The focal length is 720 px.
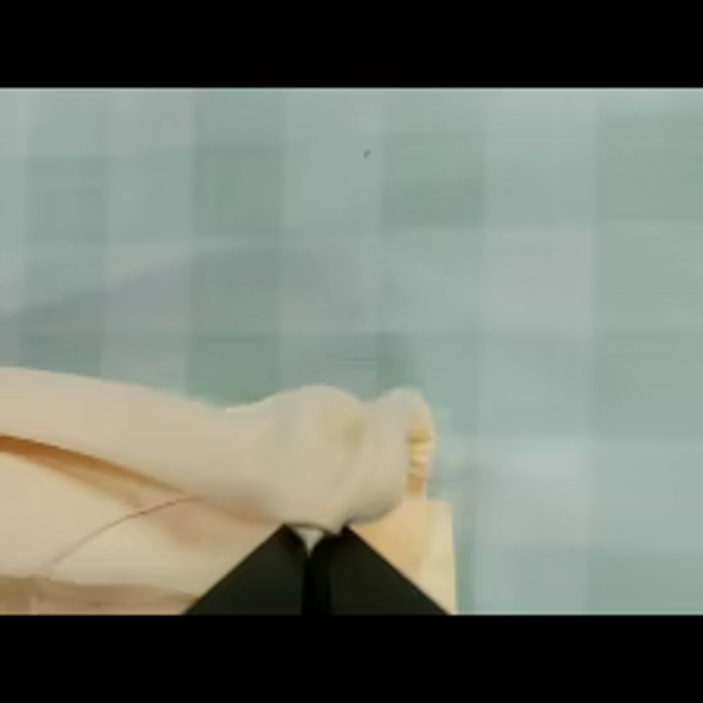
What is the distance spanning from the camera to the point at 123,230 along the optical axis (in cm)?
31.3

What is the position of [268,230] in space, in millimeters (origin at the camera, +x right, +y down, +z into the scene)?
(-15, -66, 296)

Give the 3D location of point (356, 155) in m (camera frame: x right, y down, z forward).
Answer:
(0.021, -0.095, 0.290)

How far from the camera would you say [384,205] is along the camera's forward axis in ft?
0.937

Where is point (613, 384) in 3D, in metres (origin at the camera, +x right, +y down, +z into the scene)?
(0.111, -0.003, 0.259)

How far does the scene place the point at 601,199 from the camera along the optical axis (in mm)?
266

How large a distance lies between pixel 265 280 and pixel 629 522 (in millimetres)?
165

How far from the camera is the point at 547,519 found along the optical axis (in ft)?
0.851

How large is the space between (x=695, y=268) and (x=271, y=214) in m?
0.160

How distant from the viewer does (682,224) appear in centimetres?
25.9

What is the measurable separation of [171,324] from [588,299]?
0.543 feet

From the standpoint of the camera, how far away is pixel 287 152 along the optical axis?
29.7 cm

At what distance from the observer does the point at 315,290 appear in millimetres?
290

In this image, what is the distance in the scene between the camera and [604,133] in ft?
0.877

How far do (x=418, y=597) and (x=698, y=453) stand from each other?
16.2 centimetres

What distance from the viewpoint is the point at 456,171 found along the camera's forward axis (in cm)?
28.0

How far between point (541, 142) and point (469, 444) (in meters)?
0.117

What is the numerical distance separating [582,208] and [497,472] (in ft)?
0.337
